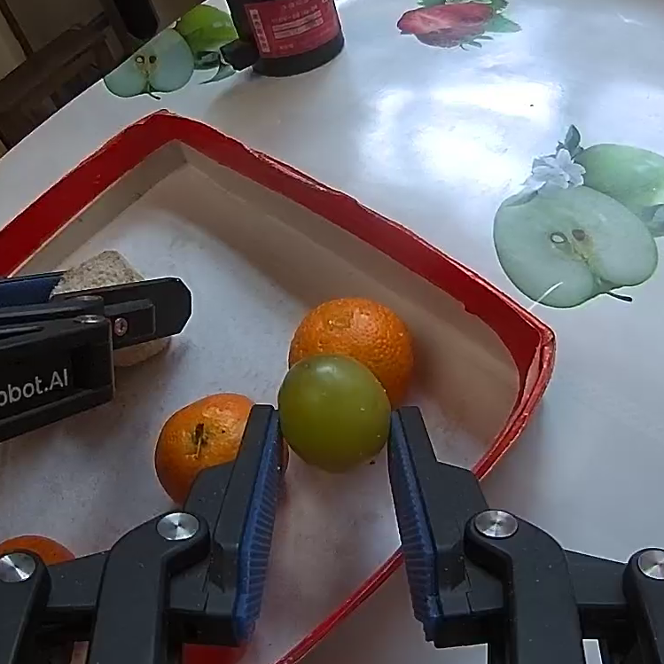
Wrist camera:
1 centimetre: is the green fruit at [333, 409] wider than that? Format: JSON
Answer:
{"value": true}
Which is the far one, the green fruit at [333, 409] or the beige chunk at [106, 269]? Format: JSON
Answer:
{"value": "beige chunk"}
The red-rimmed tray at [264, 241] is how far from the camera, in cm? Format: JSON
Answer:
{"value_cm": 21}
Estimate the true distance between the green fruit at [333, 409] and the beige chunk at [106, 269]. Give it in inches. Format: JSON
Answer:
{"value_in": 4}
